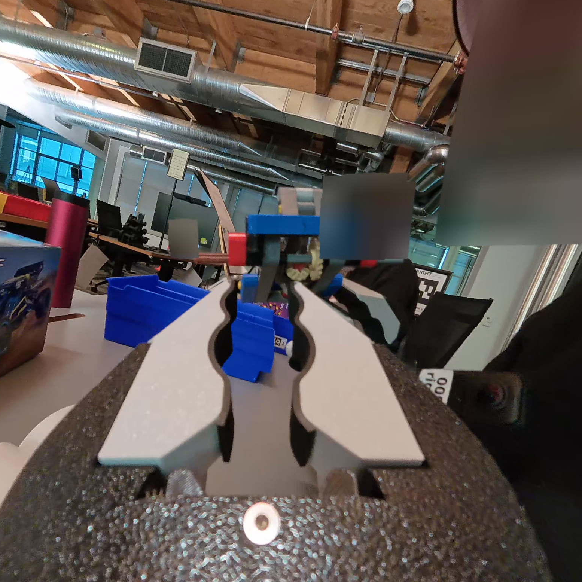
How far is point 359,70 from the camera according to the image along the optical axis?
3907 millimetres

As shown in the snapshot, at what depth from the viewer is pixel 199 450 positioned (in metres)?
0.063

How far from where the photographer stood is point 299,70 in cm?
402.3

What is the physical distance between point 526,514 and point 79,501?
0.287 m

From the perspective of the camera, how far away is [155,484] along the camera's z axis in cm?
5.6

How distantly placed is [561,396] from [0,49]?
633.2cm

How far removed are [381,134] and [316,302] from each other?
12.919ft

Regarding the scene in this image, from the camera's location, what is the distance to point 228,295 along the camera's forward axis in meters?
0.121

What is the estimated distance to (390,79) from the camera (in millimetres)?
3841

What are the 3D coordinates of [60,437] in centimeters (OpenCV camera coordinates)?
(-5.2, 3.3, 6.0)

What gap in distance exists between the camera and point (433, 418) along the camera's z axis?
2.90 inches

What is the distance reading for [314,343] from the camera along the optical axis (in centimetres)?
9.6

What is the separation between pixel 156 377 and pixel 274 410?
0.377 metres

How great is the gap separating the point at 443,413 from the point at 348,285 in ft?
0.421

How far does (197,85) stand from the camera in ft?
11.663

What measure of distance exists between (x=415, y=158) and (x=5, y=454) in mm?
4651

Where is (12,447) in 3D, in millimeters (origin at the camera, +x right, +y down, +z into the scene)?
(-203, 115, 191)

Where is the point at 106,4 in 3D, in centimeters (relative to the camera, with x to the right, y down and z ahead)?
(-206.2, -311.3, 342.4)
